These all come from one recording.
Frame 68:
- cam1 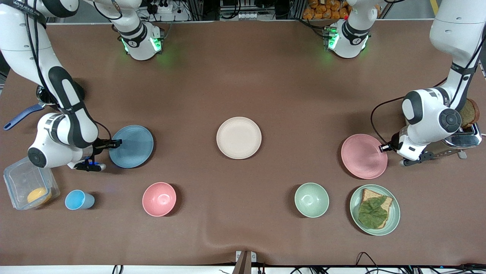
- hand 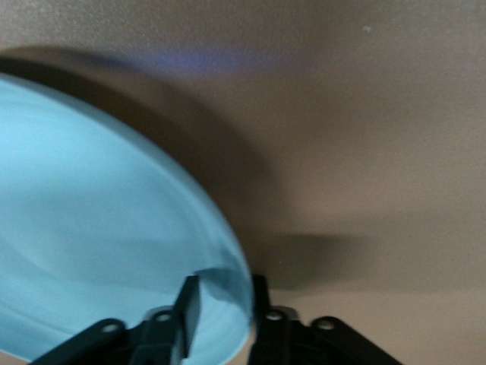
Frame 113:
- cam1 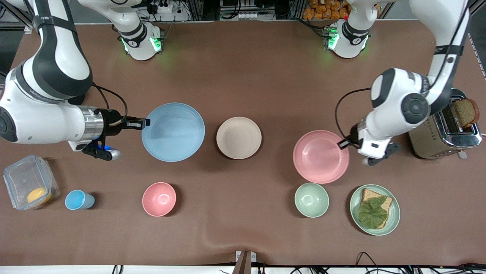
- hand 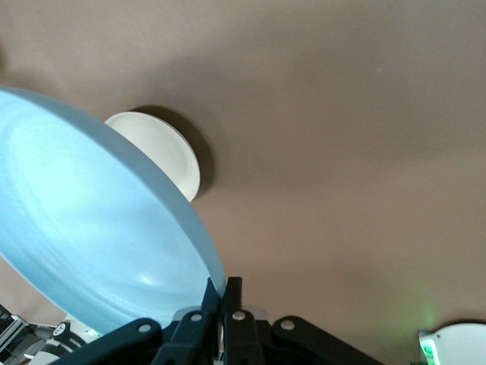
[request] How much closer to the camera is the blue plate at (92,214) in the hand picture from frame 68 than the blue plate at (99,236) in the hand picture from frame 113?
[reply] 4.5 cm
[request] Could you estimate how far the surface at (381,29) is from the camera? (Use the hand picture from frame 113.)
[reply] approximately 33.4 cm
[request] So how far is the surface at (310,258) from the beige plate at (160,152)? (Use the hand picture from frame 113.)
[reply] approximately 34.1 cm
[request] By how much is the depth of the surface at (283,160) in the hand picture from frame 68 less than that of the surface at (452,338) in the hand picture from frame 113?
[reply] 43.1 cm
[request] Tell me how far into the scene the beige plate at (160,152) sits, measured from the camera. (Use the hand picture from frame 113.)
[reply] approximately 50.9 cm
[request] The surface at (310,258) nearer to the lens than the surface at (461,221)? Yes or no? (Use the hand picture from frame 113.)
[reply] no
